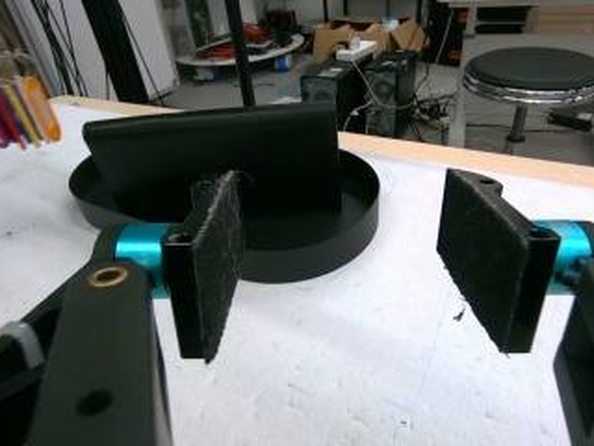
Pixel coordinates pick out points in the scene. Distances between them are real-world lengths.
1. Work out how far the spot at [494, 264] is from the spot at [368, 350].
approximately 6.3 inches
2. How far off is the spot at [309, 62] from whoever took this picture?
approximately 122.5 inches
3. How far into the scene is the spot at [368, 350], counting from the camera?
approximately 9.1 inches
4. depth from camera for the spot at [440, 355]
approximately 8.8 inches
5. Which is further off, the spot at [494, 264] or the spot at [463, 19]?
the spot at [463, 19]
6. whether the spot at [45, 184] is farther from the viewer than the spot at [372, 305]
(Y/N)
Y
